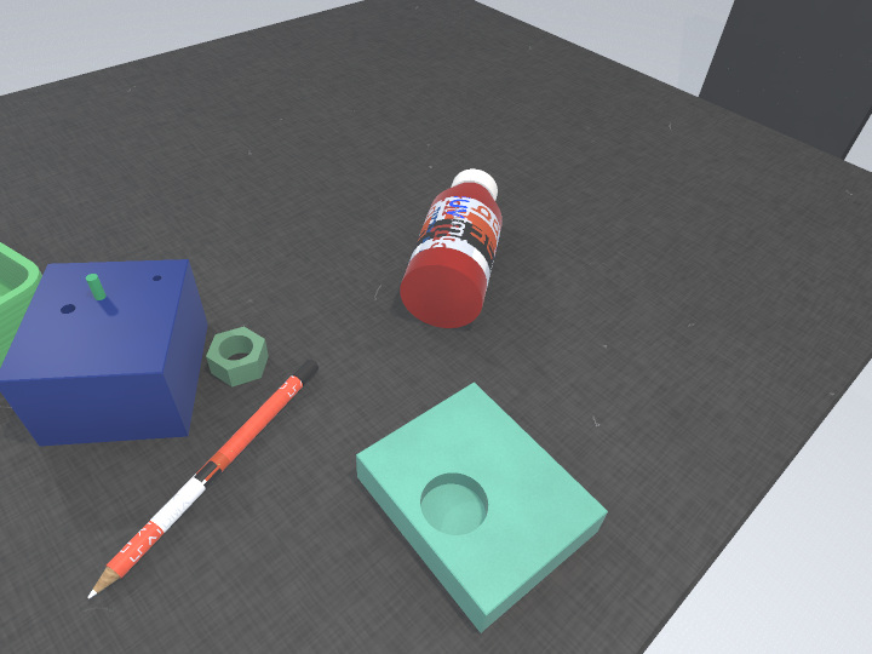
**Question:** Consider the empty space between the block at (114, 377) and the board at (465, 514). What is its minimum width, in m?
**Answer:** 0.08

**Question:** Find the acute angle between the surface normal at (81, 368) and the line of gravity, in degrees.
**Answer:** 0

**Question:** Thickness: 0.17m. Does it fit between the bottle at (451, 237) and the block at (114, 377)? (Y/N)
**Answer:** N

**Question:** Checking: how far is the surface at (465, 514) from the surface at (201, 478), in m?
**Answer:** 0.11

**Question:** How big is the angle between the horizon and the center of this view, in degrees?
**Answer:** 46

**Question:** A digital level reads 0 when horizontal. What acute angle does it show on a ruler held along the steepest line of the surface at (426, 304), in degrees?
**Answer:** 90

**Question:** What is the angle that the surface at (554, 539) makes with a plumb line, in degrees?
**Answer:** 90

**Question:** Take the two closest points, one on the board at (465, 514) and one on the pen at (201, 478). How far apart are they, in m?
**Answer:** 0.05

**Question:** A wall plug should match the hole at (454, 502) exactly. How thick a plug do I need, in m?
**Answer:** 0.03

